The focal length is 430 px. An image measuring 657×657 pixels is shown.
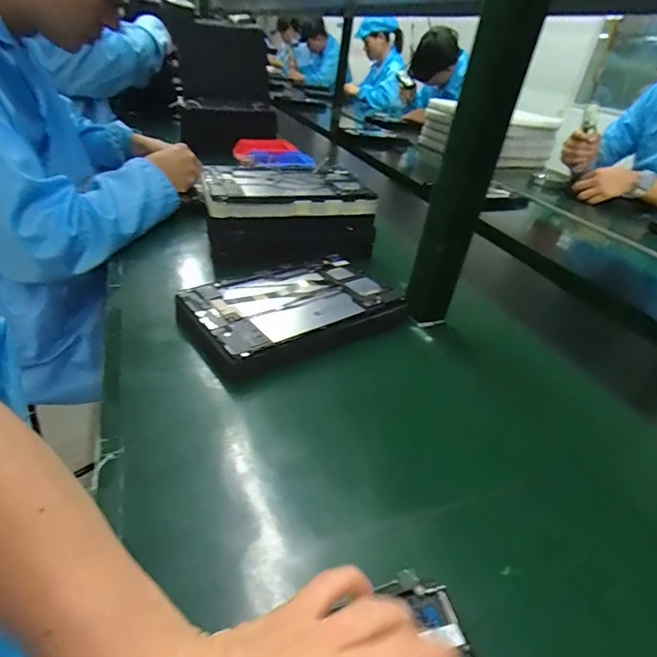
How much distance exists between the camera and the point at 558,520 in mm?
546

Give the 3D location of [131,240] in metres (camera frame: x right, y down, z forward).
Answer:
(-0.298, -0.134, 0.645)

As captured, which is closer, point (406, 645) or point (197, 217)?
point (406, 645)

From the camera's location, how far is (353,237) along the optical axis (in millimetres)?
664

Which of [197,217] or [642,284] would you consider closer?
[197,217]

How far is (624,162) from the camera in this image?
1.401 m

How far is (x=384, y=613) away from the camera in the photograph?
170mm

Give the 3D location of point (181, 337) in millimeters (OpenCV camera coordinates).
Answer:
(-158, 10, 458)

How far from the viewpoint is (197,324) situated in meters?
0.456

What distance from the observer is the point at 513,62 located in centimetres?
38.3

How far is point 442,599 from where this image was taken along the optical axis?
245 mm

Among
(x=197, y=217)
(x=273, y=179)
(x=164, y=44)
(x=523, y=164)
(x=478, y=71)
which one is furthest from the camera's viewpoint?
(x=523, y=164)

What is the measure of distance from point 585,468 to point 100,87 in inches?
64.82

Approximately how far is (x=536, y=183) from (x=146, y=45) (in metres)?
1.320

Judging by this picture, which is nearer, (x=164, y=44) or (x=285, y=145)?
(x=285, y=145)

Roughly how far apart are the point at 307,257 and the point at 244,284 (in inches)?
5.87

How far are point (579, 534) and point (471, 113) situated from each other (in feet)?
1.693

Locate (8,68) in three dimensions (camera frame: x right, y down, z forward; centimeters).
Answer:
(-40.9, -33.2, 54.5)

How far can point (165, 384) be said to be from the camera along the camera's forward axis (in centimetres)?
40.9

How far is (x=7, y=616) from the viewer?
5.58 inches

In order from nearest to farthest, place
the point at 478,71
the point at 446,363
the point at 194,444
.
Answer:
the point at 194,444 < the point at 478,71 < the point at 446,363

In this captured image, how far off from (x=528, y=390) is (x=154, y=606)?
59.3 cm

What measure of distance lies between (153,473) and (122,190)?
1.611ft
